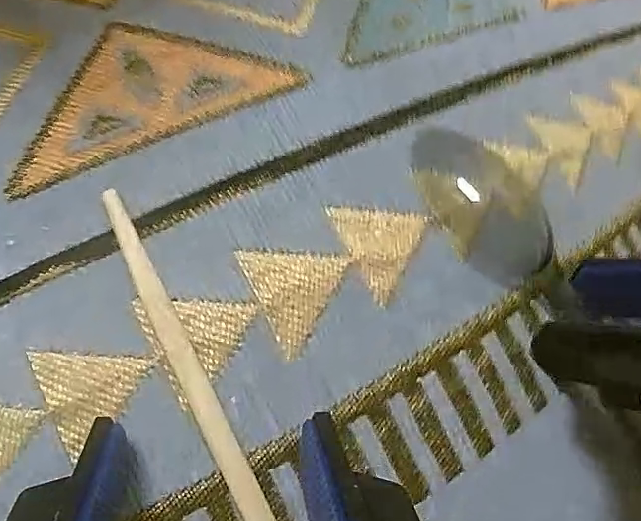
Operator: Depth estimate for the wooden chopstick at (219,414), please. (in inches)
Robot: 5.2 in
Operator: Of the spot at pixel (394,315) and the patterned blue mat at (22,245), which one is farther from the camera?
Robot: the spot at pixel (394,315)
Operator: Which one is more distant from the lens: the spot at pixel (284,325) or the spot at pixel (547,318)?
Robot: the spot at pixel (547,318)
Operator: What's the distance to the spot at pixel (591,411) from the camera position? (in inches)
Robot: 6.3 in
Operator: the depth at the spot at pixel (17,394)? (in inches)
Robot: 4.7 in
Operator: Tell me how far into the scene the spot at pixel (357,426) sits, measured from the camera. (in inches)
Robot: 5.5 in
